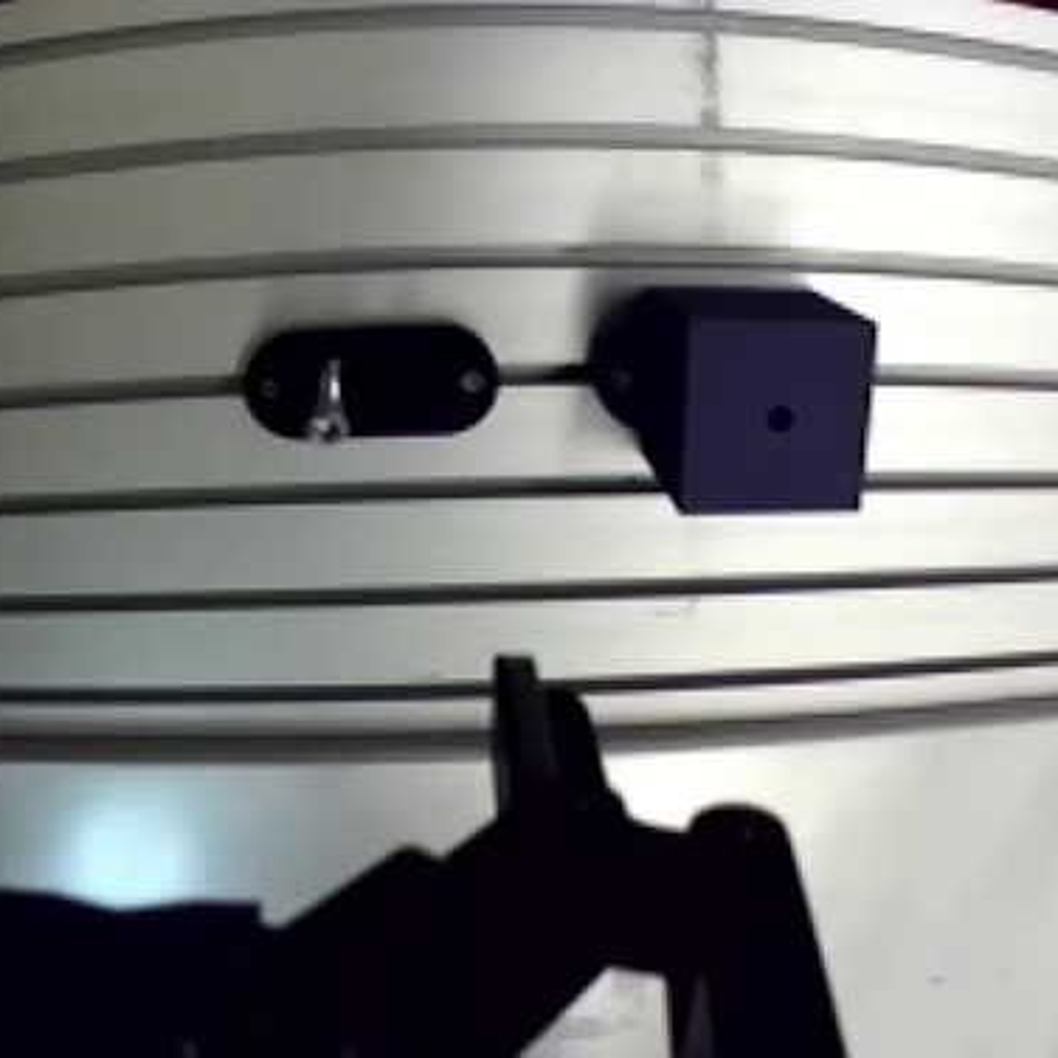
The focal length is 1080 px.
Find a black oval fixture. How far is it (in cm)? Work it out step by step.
Position in the image: (375, 381)
Edges: (246, 389), (499, 375)
Apparent size = √((499 − 246)² + (389 − 375)²) = 253 px
True size ≈ 10.3 cm
Distance from the camera = focal length × true size / apparent size = 1080 × 10.3 / 253 = 44.0 cm
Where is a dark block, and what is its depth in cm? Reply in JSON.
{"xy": [735, 370], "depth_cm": 37.3}
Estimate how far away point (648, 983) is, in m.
0.566
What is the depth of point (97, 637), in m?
0.495
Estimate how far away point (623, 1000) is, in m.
0.568
